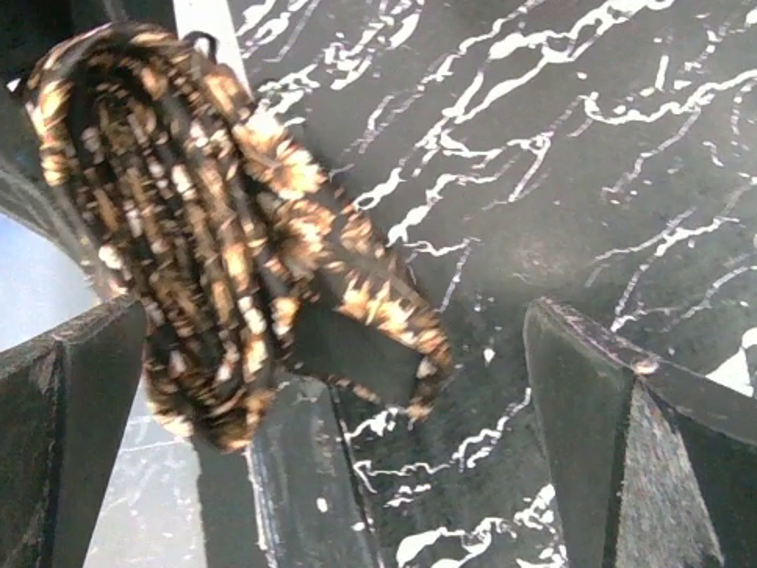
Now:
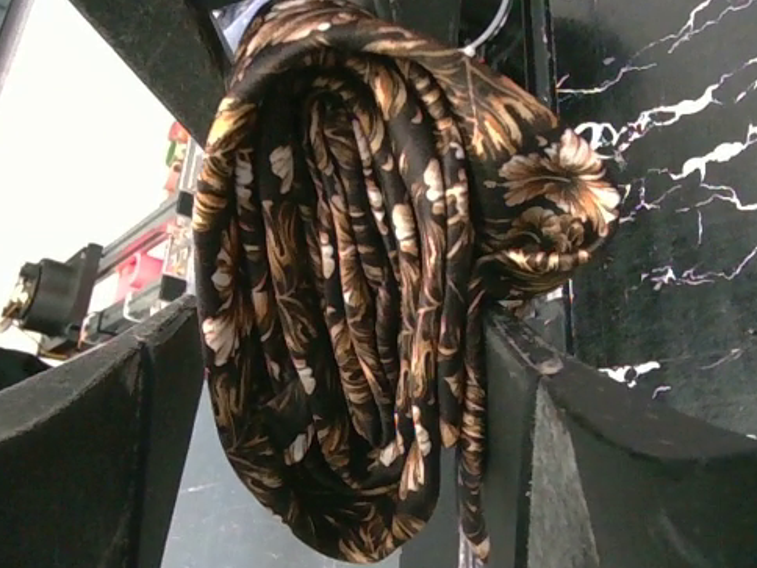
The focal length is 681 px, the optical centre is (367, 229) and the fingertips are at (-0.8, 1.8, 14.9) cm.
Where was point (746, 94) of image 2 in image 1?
[420, 170]
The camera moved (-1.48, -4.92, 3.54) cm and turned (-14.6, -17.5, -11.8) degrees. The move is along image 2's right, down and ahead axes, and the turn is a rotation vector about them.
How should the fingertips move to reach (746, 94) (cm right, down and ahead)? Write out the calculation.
Match in image 1: (420, 170)
Lens distortion: small
Corrected for the turn = (420, 170) rotated by (14.6, 17.5, 11.8) degrees = (684, 12)
Disparity in y = 12 - 94 = -82 px
Pixels from centre = 12 - 229 = -217 px
Depth = (focal length * move down - pixels from centre * move ahead) / disparity = (681 * (-4.92) - (-217) * 3.54) / (-82) = (-3350.52 - (-768.18)) / (-82) = -2582.34 / (-82) = 31.5 cm
Right of the camera ≈ 17.8 cm
Down from the camera ≈ -6.3 cm
From the fingertips = (right, down, depth) - fingertips = (17.8, -6.3, 31.5) - (-0.8, 1.8, 14.9) = (18.6, -8.1, 16.6) cm
Between the fingers? no
